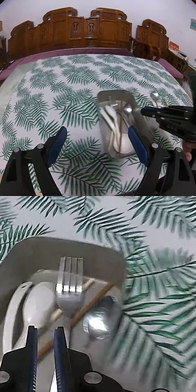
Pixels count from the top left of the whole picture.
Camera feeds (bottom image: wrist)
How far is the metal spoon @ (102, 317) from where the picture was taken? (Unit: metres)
0.207 m
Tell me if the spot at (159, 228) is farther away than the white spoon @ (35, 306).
Yes
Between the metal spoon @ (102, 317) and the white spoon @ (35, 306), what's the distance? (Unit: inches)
2.6 in
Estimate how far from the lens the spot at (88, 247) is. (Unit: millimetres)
219 mm
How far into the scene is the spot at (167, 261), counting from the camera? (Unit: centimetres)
27.0 cm
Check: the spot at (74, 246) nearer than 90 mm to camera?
No
